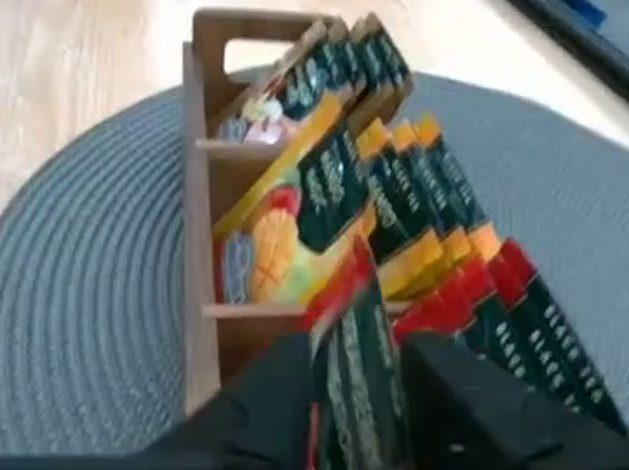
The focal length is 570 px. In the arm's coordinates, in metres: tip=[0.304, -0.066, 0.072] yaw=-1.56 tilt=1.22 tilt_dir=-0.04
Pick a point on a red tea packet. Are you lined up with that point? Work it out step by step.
Red tea packet: at (354, 371)
Going straight down, the gripper lands at: (358, 342)
Gap right in the picture ≈ -0.002 m
Gap up in the picture ≈ -0.008 m
Picture right, in the arm's axes = (cos(yaw), sin(yaw)) = (cos(-1.56), sin(-1.56)) = (0.011, -1.000)
Picture up, in the arm's axes = (-sin(yaw), cos(yaw)) = (1.000, 0.011)
Move = gap right × picture right + gap up × picture up = -0.002 × (0.011, -1.000) + (-0.008) × (1.000, 0.011) = (-0.008, 0.002) m
New position = tip + move = (0.304, -0.066) + (-0.008, 0.002) = (0.296, -0.064) m
Length of the move = √((-0.008)² + 0.002²) = 0.008 m
Lined up (within 0.02 m)? 0.008 < 0.02, so yes
